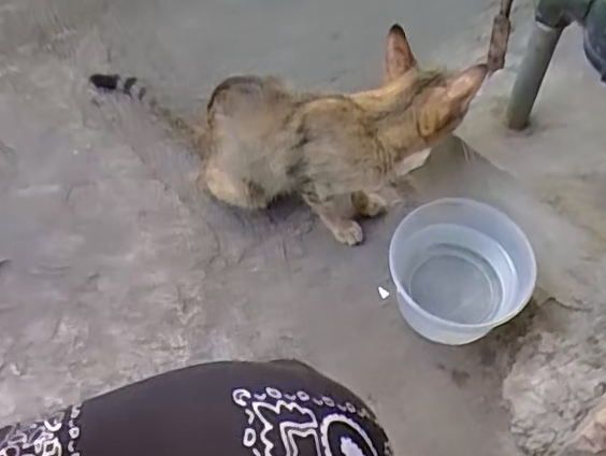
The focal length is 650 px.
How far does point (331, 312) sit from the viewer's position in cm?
70.4

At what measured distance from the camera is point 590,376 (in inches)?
24.65

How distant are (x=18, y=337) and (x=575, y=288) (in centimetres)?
60.2

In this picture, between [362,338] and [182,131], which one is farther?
[182,131]

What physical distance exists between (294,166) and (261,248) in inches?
5.77

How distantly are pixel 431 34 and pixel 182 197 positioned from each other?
0.525 metres

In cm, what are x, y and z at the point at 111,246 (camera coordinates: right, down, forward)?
(-22.6, 2.2, 76.5)

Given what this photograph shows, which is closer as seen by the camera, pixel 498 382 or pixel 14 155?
pixel 498 382

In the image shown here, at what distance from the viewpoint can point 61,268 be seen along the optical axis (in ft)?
2.461

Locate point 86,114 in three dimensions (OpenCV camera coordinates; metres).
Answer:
(-0.294, -0.154, 0.882)

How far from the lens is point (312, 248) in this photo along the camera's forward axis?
30.02 inches

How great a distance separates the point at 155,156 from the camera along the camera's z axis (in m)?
0.866

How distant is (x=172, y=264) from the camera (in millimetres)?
752

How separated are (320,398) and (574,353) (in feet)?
1.622

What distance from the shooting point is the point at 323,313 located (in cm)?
70.3

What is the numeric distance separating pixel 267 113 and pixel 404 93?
145 mm

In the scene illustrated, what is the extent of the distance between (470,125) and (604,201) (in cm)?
16.1

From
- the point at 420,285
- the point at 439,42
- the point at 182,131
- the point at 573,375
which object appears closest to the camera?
the point at 573,375

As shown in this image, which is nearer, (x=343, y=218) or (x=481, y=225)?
(x=481, y=225)

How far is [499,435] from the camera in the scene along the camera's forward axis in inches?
25.82

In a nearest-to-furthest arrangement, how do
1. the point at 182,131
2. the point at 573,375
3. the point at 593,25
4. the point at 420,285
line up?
the point at 593,25 → the point at 573,375 → the point at 420,285 → the point at 182,131

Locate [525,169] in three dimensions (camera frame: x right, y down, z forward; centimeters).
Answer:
(23.8, -6.2, 69.2)

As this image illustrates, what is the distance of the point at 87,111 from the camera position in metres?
0.881
